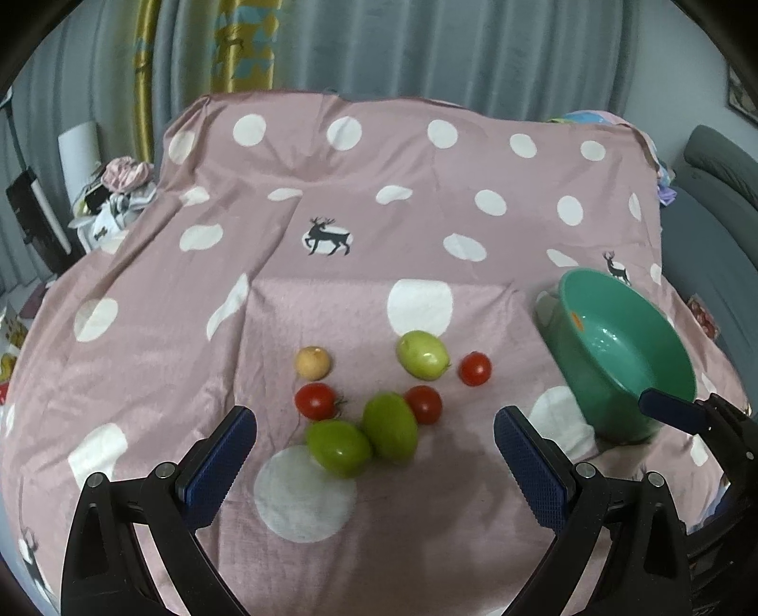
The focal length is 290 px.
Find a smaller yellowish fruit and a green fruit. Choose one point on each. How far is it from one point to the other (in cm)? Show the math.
Smaller yellowish fruit: at (311, 360), depth ~ 21.6 cm
Green fruit: at (422, 354), depth ~ 22.6 cm
Gap in the image plane ~ 8.5 cm
Depth gap = 22.6 - 21.6 = 1.0 cm
Total distance = sqrt(gap in the image plane**2 + depth gap**2) = sqrt(8.5**2 + 1.0**2) = 8.6 cm
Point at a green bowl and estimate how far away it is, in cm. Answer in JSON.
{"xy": [611, 345], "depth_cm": 28.7}
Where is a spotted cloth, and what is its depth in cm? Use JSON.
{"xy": [332, 223], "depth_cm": 40.8}
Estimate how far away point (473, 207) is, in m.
0.503
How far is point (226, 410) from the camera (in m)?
0.174
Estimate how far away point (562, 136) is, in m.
0.492
